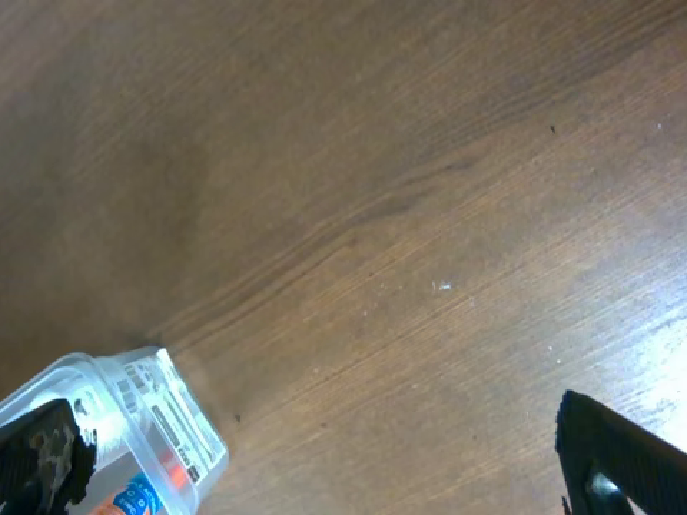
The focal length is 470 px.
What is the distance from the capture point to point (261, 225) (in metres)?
0.344

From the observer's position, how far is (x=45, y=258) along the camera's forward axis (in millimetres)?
372

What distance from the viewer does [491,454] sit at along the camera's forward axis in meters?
0.326

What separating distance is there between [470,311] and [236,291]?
0.169 metres

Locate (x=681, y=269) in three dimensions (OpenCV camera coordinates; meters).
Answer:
(0.209, 0.008, 0.308)

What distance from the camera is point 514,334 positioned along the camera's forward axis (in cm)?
32.2

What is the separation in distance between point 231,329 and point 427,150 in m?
0.194

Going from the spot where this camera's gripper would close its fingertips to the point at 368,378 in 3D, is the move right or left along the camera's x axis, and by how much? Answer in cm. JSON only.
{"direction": "right", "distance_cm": 2.6}

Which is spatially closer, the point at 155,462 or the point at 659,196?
the point at 155,462

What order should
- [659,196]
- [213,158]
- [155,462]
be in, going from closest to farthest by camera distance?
[155,462] < [659,196] < [213,158]

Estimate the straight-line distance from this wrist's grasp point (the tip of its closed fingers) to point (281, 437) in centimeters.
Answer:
27.3

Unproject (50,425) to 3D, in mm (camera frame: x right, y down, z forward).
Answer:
(-52, 30, 77)

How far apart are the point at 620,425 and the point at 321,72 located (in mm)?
309

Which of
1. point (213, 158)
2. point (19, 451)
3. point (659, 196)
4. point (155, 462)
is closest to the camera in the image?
point (19, 451)

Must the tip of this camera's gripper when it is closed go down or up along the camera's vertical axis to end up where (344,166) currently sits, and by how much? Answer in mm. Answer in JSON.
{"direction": "up", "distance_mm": 100}

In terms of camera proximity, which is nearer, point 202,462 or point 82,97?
point 202,462

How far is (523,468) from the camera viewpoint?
1.061ft

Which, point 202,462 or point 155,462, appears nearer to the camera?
point 155,462

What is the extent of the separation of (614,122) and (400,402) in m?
0.232

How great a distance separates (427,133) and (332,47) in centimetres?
9.3

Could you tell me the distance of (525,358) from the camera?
32.1 cm

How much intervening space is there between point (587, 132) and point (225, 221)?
0.836 feet

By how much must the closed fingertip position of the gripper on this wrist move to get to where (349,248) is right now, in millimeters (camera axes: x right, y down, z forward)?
(13, -41, 241)

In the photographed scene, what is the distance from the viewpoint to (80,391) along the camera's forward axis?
272 millimetres

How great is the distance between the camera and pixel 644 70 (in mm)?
308

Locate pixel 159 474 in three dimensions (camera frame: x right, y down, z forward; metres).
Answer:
(-0.109, 0.129, 0.266)

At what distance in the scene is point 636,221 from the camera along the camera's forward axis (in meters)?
0.311
